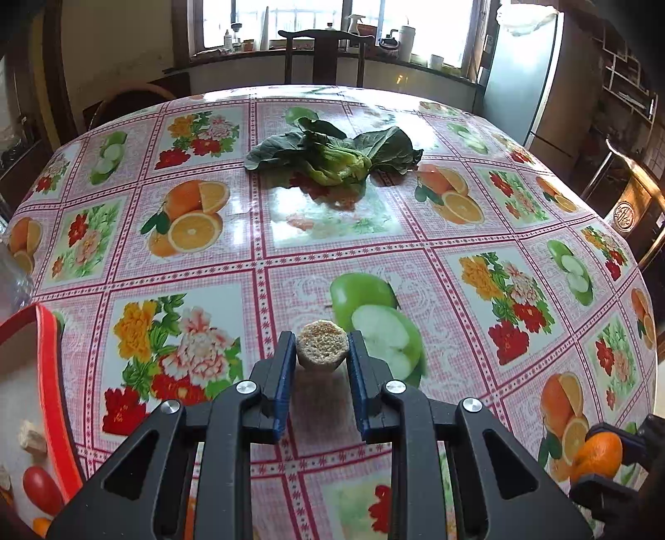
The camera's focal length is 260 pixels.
Input: Distance from camera: which is greater, the point at (456, 105) or the point at (295, 190)? Format: JSON
Output: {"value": "point at (456, 105)"}
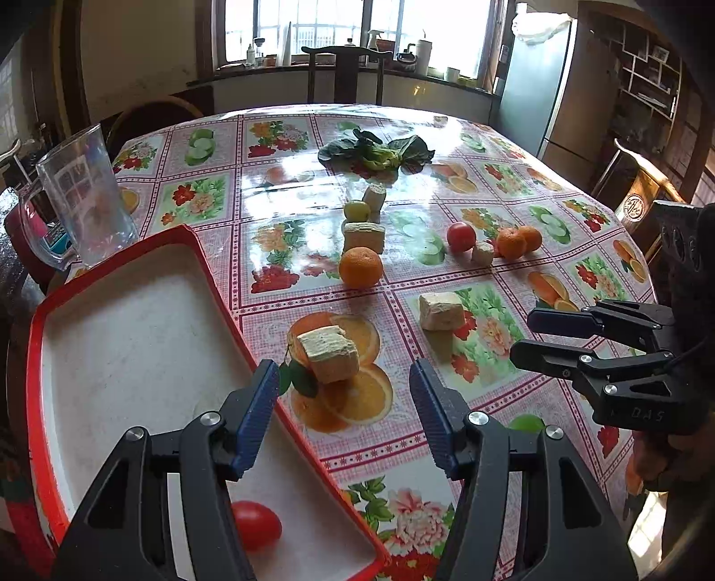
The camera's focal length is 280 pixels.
Input: Distance from camera: which is greater, the point at (444, 398) or the point at (538, 396)? Format: JSON
Output: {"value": "point at (538, 396)"}
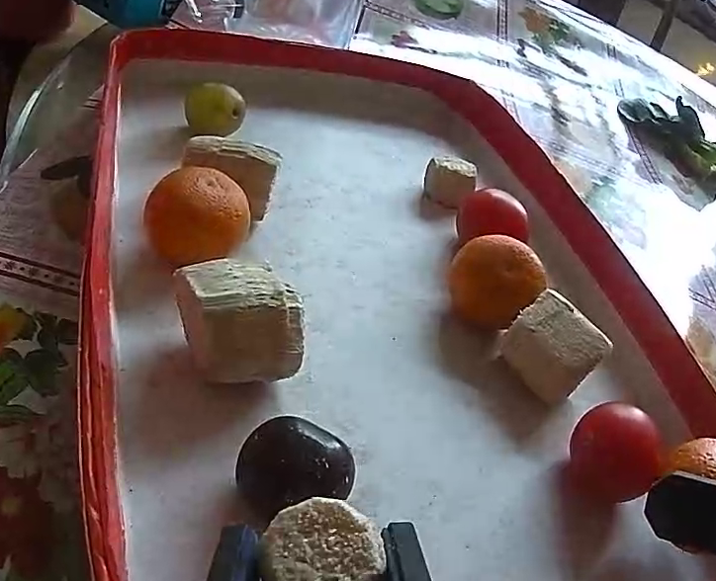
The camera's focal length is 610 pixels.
Input: Distance from camera: which is greater, the point at (260, 316) or the point at (628, 210)? Format: JSON
Output: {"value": "point at (628, 210)"}
